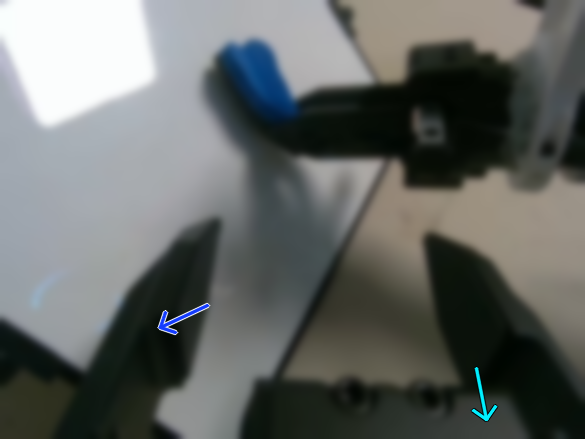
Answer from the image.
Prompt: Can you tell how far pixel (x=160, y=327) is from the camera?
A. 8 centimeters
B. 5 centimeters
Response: A. 8 centimeters

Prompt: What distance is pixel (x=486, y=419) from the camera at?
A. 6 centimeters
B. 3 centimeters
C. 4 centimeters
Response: A. 6 centimeters

